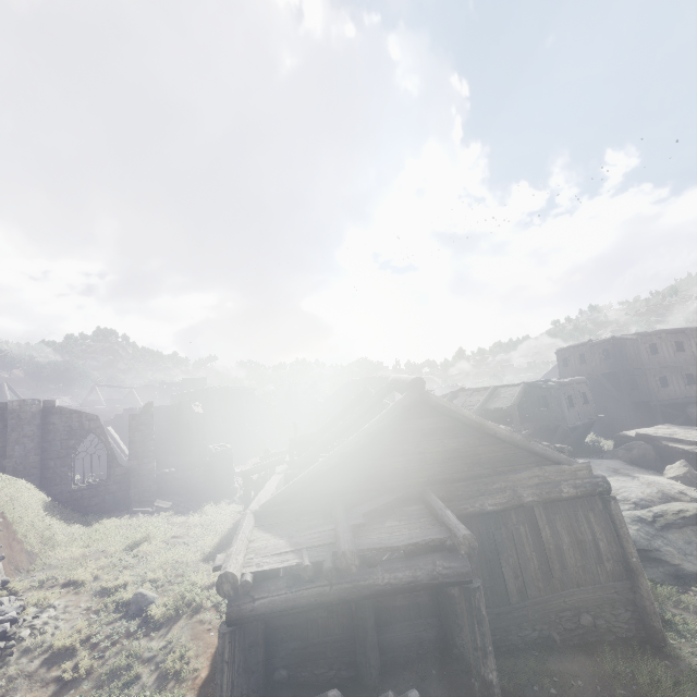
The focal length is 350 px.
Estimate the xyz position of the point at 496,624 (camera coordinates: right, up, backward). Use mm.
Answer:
(3503, -6554, -8273)

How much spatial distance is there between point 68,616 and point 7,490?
647 centimetres

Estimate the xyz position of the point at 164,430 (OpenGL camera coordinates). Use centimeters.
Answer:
(-2057, -922, -3906)

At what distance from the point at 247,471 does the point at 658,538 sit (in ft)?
55.8

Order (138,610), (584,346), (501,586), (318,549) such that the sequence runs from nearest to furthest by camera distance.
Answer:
(318,549)
(501,586)
(138,610)
(584,346)

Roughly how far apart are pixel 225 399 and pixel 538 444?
41742mm

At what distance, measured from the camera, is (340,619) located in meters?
8.09

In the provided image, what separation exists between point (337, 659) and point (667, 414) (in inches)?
1391

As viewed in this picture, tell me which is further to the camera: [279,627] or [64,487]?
[64,487]

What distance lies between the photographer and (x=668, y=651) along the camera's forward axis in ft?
26.2

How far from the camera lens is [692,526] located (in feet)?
43.3

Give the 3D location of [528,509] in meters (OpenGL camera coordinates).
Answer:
(4.63, -4.13, -8.95)

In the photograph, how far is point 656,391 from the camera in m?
28.0

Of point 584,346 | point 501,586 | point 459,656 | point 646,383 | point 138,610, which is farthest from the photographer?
point 584,346

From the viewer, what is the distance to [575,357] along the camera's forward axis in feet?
107

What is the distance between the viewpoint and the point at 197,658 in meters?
8.36

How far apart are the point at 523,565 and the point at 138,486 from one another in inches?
823

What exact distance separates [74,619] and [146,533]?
5.64m

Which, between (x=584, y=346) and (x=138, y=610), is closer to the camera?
(x=138, y=610)

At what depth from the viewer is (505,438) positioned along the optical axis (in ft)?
30.2

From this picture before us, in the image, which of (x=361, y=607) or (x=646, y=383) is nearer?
(x=361, y=607)

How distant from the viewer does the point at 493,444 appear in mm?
9273

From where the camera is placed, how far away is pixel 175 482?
72.5 feet
